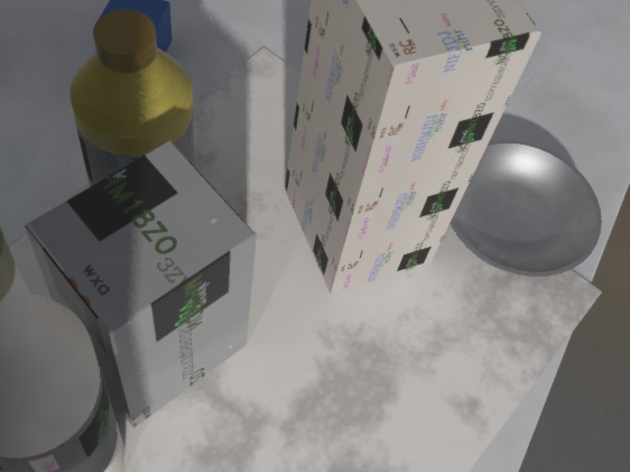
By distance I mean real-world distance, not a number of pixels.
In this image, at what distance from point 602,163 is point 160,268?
35.6cm

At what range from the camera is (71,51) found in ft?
1.906

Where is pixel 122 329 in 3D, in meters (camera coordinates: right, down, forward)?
(-0.080, 0.039, 0.345)

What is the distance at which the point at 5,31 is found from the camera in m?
0.583

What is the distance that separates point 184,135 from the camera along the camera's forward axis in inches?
17.65

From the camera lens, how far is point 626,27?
653 mm

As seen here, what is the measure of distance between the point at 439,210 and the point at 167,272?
17.2 centimetres

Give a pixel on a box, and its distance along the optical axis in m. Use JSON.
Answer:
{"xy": [398, 91], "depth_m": 0.344}

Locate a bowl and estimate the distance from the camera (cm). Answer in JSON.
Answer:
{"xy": [528, 211], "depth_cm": 54.7}

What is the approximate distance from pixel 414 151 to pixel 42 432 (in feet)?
0.673

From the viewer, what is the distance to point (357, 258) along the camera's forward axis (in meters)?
0.474

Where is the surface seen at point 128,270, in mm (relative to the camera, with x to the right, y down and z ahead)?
(-80, 15, 355)

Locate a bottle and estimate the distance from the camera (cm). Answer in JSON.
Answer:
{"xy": [12, 366], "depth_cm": 28.3}

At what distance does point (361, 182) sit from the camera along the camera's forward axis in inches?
15.71

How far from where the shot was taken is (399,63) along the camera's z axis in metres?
0.329

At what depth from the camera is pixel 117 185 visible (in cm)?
37.5
